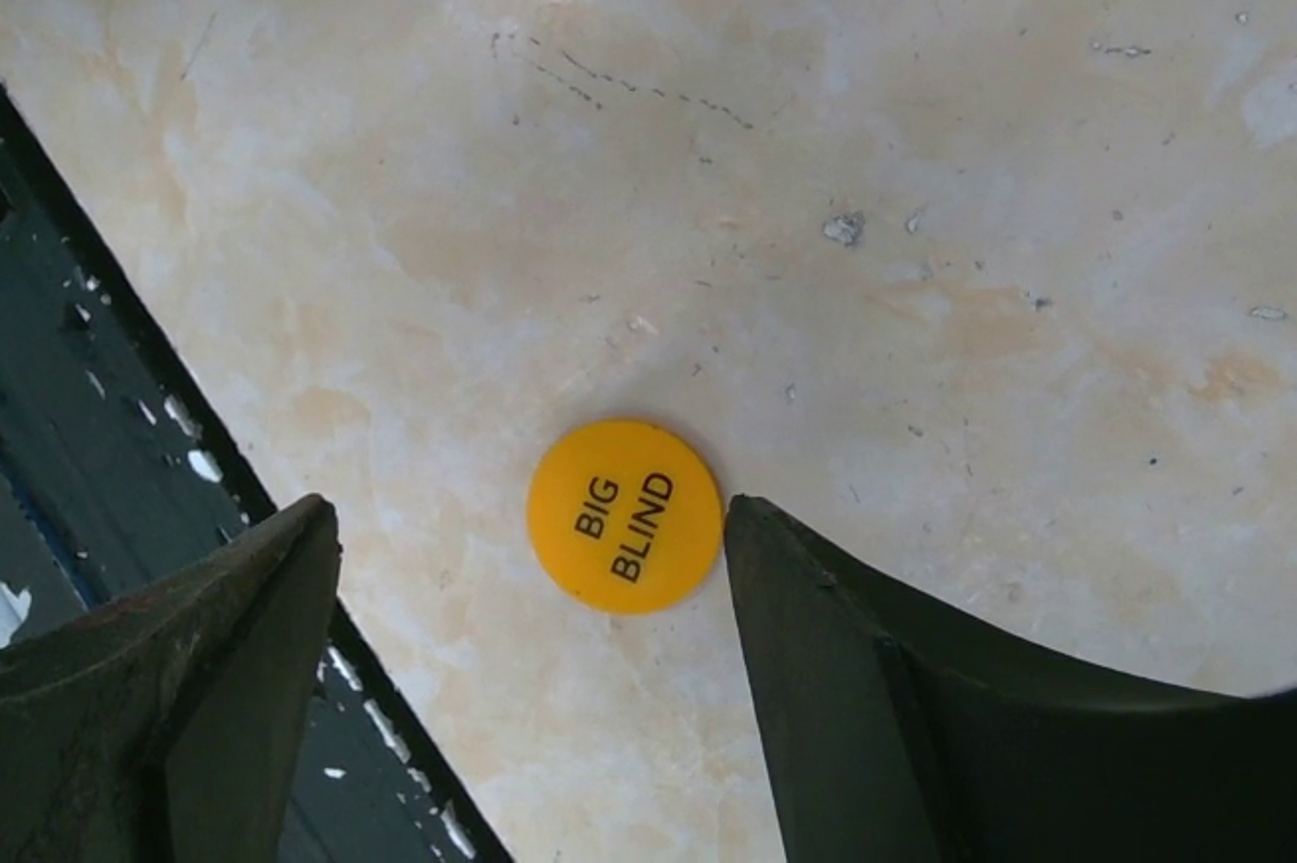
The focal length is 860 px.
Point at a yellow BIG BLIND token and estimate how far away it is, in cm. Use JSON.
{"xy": [624, 515], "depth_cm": 21.0}
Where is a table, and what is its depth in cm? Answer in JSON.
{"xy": [907, 151], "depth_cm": 18.9}
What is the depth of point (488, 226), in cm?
21.7
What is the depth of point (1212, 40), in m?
0.171
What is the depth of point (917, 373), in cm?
19.2
